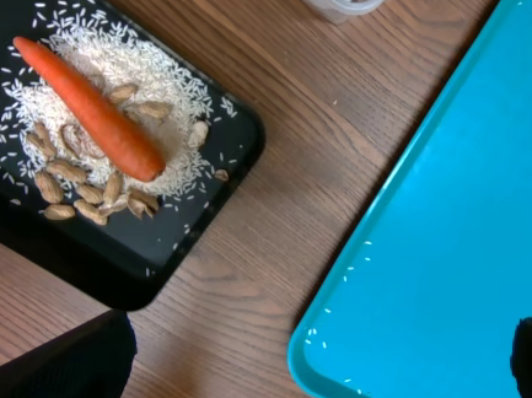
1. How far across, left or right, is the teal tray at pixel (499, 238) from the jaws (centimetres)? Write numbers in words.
fifteen centimetres right
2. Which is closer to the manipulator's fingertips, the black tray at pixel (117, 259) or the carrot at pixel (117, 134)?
the carrot
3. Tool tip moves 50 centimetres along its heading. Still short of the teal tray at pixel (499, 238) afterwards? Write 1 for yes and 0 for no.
0
